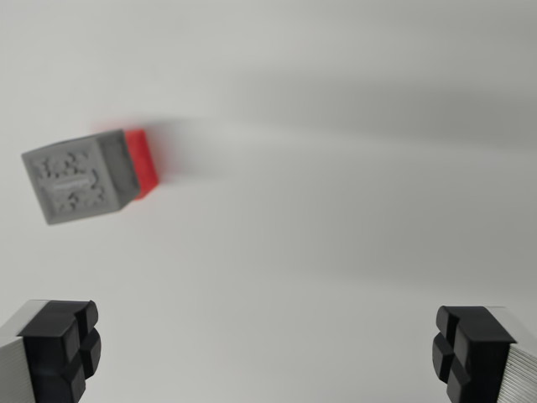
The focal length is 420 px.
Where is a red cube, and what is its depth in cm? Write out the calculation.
Location: (144, 161)
Edges: (137, 129), (148, 194)
Span in pixels = sqrt((148 - 137)**2 + (194 - 129)**2) = 66 px
True span ~ 5.9 cm
Distance = focal length * true span / span in pixels = 420 * 5.9 / 66 = 37.5 cm
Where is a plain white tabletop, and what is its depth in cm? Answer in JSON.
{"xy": [336, 234], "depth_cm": 41.7}
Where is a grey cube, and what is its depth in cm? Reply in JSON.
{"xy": [79, 175], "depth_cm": 29.8}
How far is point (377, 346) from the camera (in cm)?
44.8
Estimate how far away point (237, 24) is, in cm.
36.9
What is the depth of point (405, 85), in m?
0.379
